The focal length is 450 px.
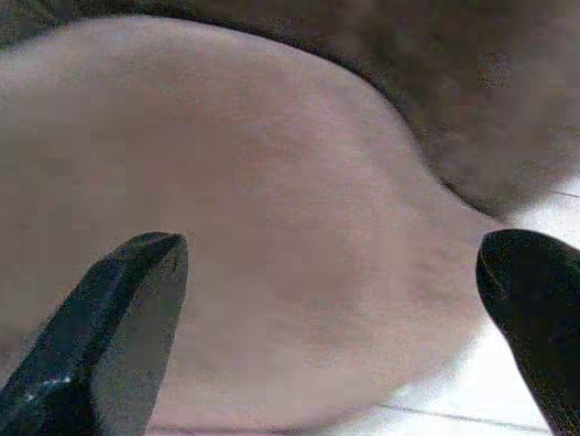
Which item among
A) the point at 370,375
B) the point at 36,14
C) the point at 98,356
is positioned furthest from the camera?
the point at 36,14

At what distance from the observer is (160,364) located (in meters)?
0.09

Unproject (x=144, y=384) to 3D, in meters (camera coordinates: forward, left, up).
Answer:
(0.078, 0.025, -0.029)

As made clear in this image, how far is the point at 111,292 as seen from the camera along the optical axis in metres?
0.07

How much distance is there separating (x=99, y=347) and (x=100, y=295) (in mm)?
10

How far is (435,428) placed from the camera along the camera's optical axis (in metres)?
0.77

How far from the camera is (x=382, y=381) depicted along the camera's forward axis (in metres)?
0.43

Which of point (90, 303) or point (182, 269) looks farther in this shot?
point (182, 269)

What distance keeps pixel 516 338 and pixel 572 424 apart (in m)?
0.02

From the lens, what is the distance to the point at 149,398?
82 mm

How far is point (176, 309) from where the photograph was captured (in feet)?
0.33

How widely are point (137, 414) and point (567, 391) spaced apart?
0.236 ft

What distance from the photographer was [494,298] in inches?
3.80

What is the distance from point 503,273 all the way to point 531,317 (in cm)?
1.2

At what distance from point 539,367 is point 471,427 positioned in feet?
2.71

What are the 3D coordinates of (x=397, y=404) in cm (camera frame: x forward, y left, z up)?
(78.6, -19.0, -32.9)

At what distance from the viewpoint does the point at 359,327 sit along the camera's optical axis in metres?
0.43

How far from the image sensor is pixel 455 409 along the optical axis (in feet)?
2.61

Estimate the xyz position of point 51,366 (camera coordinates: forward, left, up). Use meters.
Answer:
(0.058, 0.031, -0.019)

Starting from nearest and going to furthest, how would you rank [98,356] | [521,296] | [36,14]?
[98,356] < [521,296] < [36,14]

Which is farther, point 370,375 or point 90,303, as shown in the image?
point 370,375

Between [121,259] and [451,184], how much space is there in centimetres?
53.0

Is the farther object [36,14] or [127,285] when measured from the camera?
[36,14]
